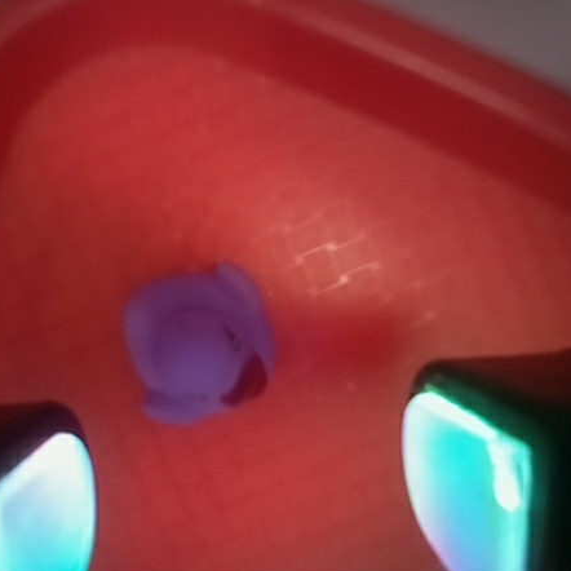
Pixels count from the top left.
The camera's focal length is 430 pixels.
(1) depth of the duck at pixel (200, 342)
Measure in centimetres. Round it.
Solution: Close to 10 cm.
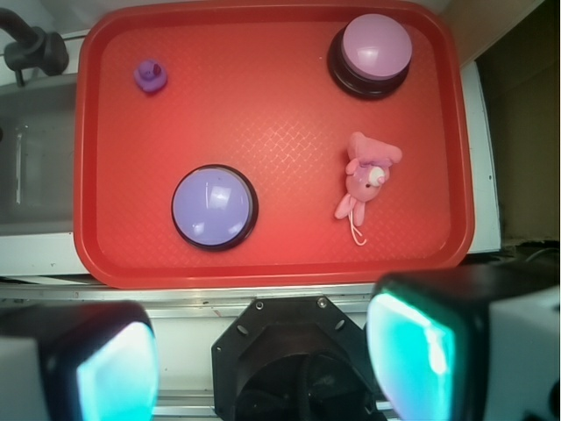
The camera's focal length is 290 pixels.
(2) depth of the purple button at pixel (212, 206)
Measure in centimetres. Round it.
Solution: Close to 27 cm.
